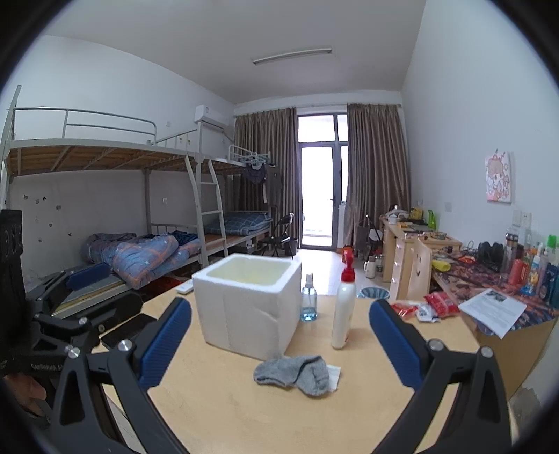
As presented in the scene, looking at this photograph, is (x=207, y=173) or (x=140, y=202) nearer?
(x=140, y=202)

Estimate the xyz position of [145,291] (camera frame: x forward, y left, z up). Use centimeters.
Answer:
(176.5, 132.9, -52.9)

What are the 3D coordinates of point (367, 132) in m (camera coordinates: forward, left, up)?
(3.170, -1.512, 1.815)

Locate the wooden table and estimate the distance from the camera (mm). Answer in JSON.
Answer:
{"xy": [245, 412], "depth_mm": 242}

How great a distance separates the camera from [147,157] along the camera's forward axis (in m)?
1.658

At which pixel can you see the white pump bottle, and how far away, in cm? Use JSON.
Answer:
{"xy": [344, 307], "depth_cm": 37.8}

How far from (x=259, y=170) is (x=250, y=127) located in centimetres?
155.5

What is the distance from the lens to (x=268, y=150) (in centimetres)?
386.8

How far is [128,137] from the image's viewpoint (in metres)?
1.987

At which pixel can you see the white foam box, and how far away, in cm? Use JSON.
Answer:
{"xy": [246, 304], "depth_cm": 34.8}

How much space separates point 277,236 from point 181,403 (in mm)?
3170

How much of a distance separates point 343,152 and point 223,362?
390.5 centimetres

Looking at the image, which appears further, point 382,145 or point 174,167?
point 382,145

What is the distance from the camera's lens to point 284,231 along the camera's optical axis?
3507 mm

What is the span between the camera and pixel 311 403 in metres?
0.262

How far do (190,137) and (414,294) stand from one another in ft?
11.649

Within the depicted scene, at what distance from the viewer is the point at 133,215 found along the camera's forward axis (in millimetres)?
2238

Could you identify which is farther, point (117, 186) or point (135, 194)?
point (135, 194)

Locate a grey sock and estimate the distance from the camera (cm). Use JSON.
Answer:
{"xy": [292, 374], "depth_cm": 30.8}

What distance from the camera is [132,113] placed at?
190.8 centimetres

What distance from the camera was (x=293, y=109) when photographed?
141.27 inches
